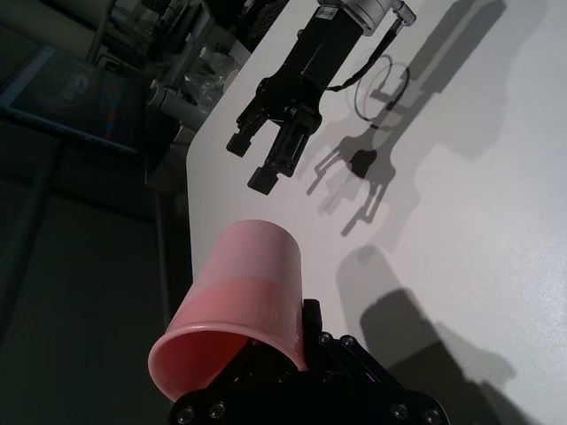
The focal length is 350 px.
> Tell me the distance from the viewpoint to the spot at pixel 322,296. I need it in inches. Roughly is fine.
Roughly 13 inches
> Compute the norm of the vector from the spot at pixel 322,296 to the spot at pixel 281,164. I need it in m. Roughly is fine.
Roughly 0.15 metres
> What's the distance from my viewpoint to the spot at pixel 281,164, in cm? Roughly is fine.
Roughly 26 centimetres
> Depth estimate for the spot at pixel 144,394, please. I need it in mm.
Roughly 881 millimetres
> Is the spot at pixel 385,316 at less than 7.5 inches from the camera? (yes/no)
No
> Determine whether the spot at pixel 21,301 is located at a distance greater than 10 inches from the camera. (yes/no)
Yes
